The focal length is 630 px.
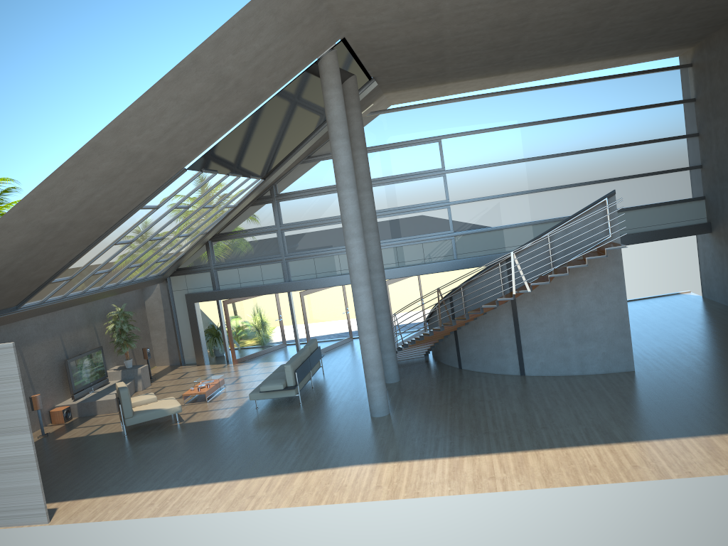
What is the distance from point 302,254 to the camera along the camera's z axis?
18514 millimetres

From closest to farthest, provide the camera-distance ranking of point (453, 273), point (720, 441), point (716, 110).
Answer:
point (720, 441) < point (716, 110) < point (453, 273)

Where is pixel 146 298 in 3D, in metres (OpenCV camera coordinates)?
(-7.03, 0.82, 20.40)

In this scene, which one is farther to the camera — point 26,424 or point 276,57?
point 276,57

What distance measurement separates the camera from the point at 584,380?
40.9 ft

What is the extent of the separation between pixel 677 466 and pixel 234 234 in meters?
13.9

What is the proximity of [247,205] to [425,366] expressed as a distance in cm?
732

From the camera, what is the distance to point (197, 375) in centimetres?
1837

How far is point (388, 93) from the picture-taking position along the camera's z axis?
57.5 ft

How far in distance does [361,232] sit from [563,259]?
13.7ft

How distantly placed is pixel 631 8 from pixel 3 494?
13996mm

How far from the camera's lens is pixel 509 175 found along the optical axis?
697 inches

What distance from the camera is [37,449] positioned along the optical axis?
522 inches

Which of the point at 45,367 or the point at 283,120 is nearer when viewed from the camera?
the point at 283,120

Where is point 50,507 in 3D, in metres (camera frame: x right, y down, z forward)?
(-4.97, 3.72, 9.99)

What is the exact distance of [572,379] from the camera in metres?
12.6

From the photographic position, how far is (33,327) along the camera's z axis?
1513 centimetres

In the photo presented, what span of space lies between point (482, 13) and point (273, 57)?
13.0ft

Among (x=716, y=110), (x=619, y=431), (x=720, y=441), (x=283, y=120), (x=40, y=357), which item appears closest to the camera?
(x=720, y=441)

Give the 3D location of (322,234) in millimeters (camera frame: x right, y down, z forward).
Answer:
(-1212, -1109, 18380)

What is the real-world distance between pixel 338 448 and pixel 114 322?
9473 mm

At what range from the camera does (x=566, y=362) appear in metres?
12.9

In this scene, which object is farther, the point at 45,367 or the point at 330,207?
the point at 330,207
